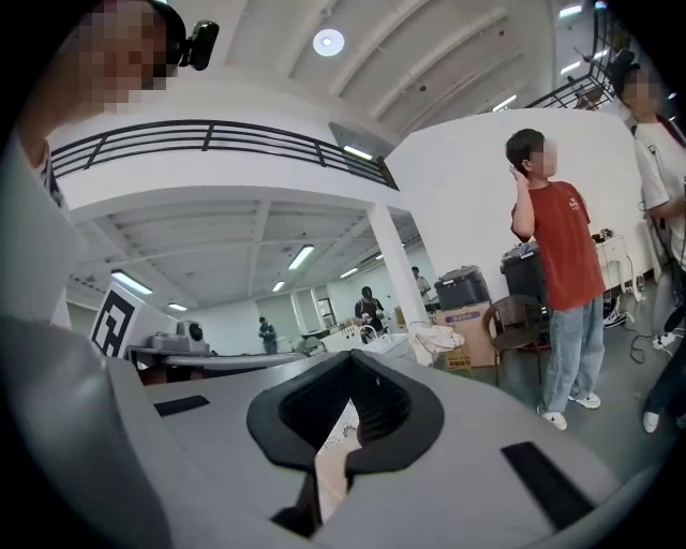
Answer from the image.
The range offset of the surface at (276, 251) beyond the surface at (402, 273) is 108 centimeters.
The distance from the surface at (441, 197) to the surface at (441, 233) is 56 centimeters.
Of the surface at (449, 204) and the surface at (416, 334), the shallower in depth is the surface at (416, 334).
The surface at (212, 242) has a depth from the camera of 192 centimeters.
